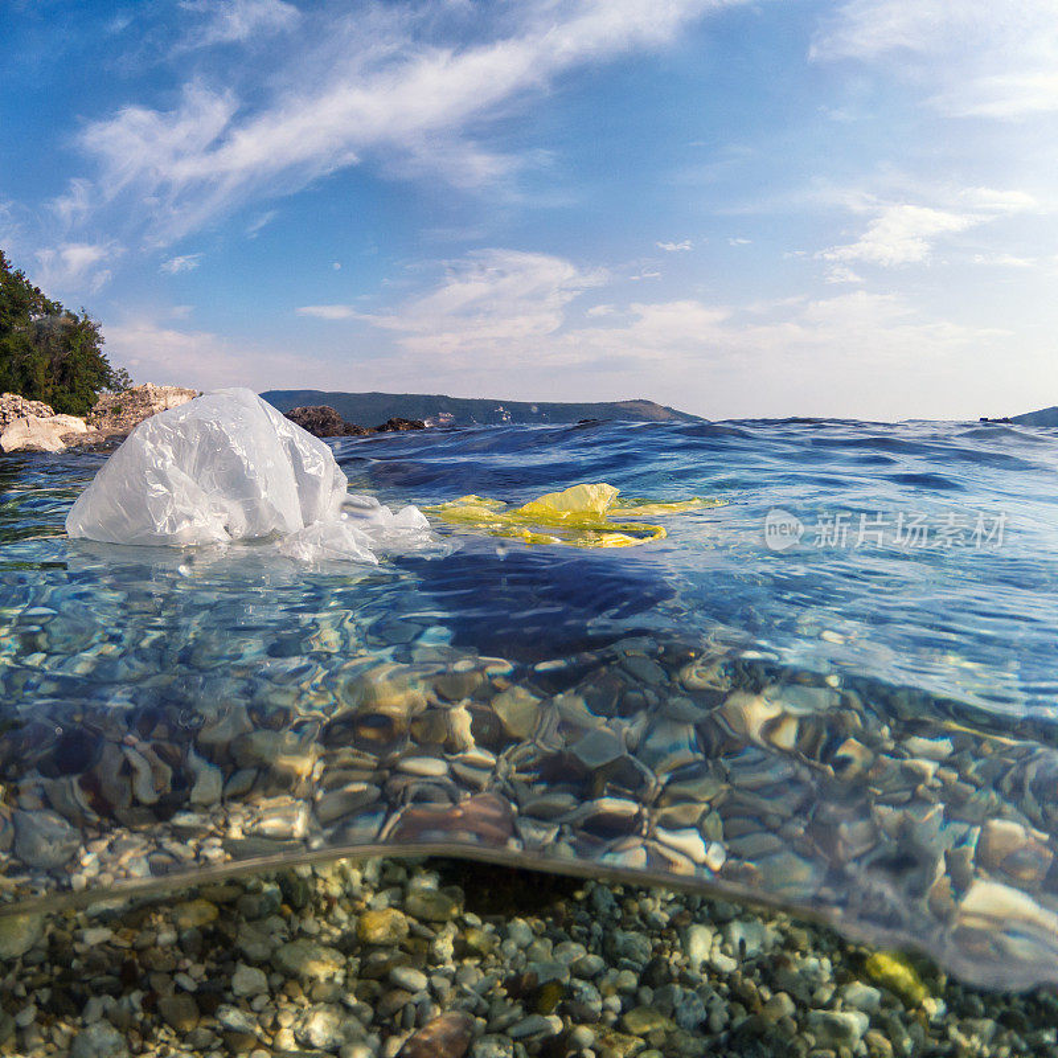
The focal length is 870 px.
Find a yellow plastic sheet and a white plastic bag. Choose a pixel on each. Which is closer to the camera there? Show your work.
Yellow plastic sheet: pixel (566, 516), depth ≈ 120.7 cm
White plastic bag: pixel (236, 487), depth ≈ 101.0 cm
Comparison: 101.0 < 120.7
Closer: white plastic bag
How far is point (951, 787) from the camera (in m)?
0.603
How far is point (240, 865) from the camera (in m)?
0.576
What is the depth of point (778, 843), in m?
0.581
